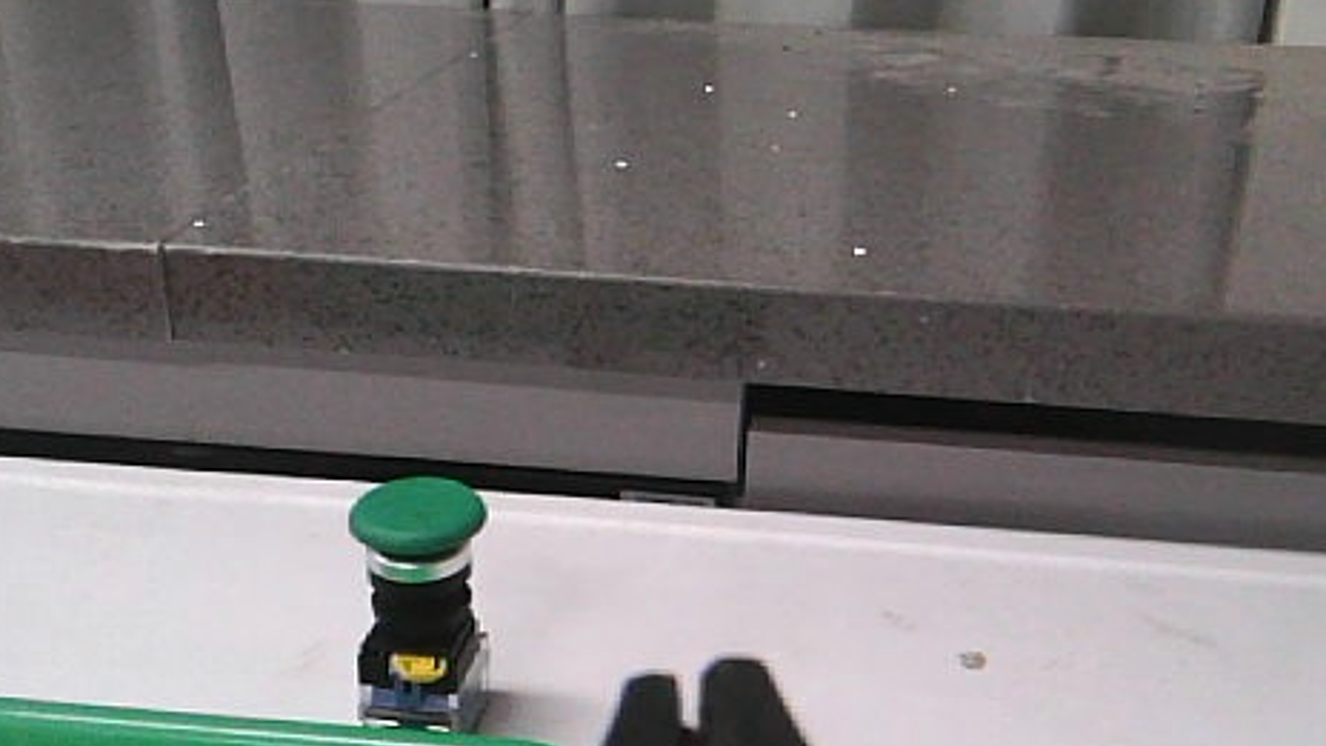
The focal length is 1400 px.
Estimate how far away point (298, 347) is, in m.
0.55
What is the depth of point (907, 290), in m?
0.52
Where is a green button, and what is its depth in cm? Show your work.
Position in the image: (421, 515)
Endpoints: (350, 518), (484, 518)
Span in pixels = 484 − 350 = 134 px
Real span ≈ 3.7 cm
Depth = focal length × real span ÷ span in pixels = 1400 × 3.7 ÷ 134 = 38.7 cm
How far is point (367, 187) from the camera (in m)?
0.61
